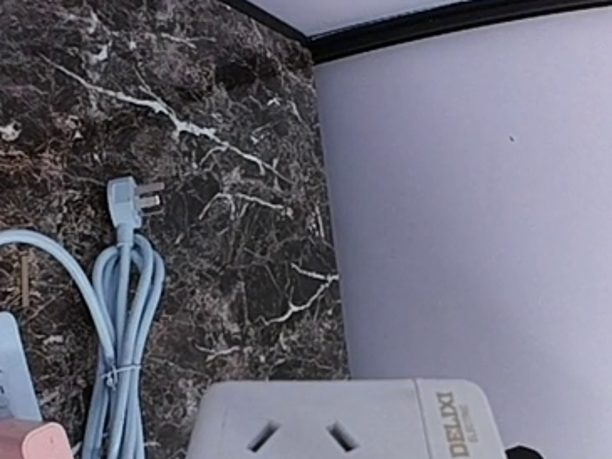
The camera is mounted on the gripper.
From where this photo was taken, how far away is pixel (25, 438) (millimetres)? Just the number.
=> 227
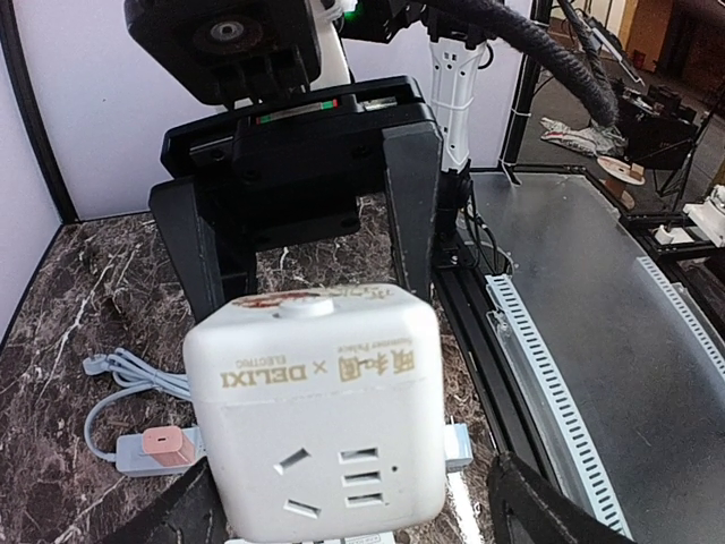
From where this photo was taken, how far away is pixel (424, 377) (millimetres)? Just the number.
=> 76
